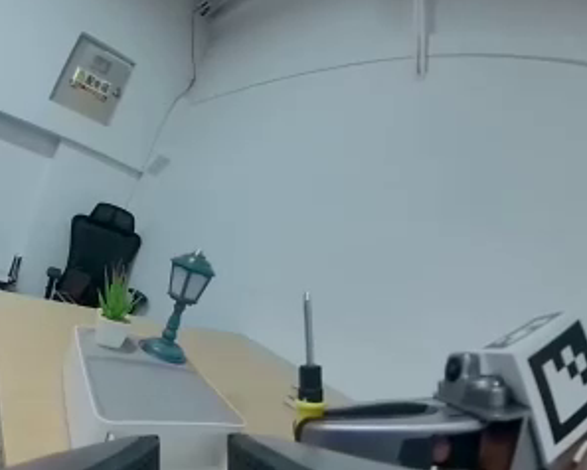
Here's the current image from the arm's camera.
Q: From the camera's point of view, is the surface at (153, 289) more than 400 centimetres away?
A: No
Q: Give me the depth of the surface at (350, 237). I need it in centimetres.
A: It's about 122.4 centimetres away.
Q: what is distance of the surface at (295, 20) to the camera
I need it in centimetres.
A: Estimated at 179.7 centimetres.
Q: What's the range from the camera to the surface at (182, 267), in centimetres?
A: Looks like 43.6 centimetres.
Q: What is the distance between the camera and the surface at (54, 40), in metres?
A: Somewhere near 1.426 metres.
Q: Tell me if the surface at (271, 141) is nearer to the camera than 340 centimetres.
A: Yes
